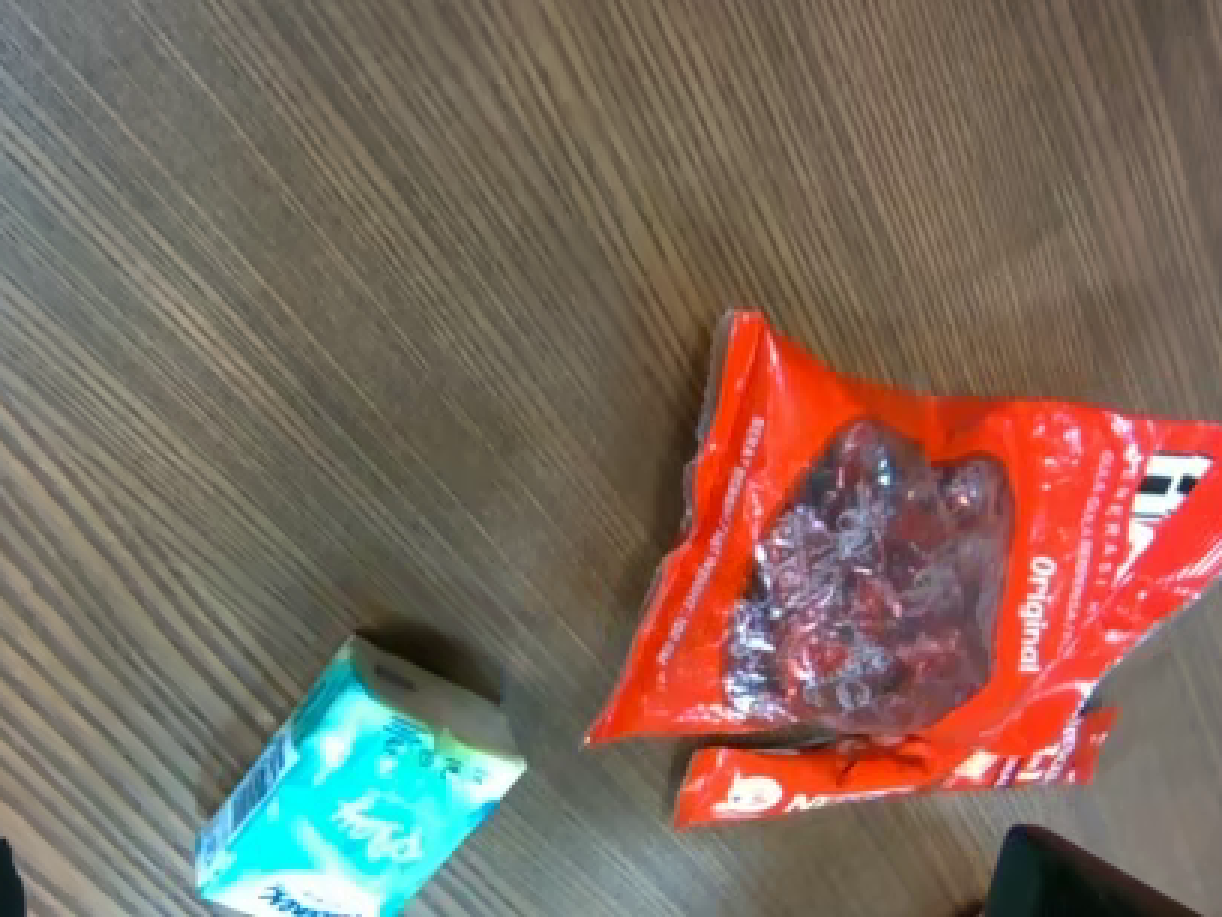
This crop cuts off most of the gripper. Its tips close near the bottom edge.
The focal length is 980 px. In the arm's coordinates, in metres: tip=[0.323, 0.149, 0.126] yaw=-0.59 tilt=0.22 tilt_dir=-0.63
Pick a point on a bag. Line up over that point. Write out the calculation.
Bag: pixel (941, 546)
Spot straight below the gripper: (361, 406)
Error right in the picture ≈ 0.130 m
Error up in the picture ≈ -0.032 m
Picture right, in the arm's axes = (cos(yaw), sin(yaw)) = (cos(-0.59), sin(-0.59)) = (0.831, -0.556)
Picture up, in the arm's axes = (-sin(yaw), cos(yaw)) = (0.556, 0.831)
Move = error right * picture right + error up * picture up = 0.130 * (0.831, -0.556) + (-0.032) * (0.556, 0.831) = (0.090, -0.099) m
Target = tip + move = (0.323, 0.149) + (0.090, -0.099) = (0.413, 0.050) m
Distance to move = sqrt(0.090^2 + (-0.099)^2) = 0.134 m
Already lined up (within 0.02 m)? 0.134 >= 0.02, so no
